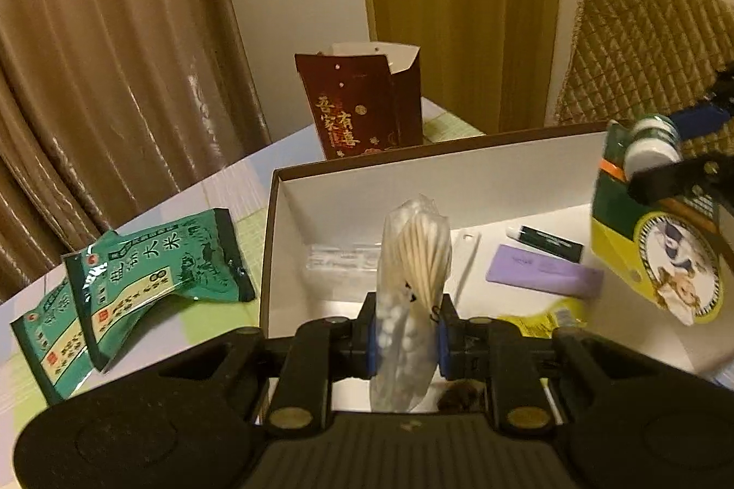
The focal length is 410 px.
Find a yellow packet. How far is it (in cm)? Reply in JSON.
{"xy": [555, 317], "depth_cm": 35.8}
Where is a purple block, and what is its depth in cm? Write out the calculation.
Position in the image: (544, 274)
Opposite edges: (541, 291), (548, 255)
Size in the image = √((548 − 541)² + (291 − 255)²) = 37 px
Actual size ≈ 3.6 cm
Depth = focal length × actual size / size in the image = 410 × 3.6 / 37 = 39.9 cm
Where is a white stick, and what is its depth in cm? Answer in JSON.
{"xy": [468, 252], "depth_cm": 43.3}
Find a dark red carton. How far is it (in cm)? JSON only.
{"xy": [364, 103], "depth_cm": 42.6}
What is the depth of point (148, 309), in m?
0.393
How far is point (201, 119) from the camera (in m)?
1.325
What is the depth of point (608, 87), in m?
0.807
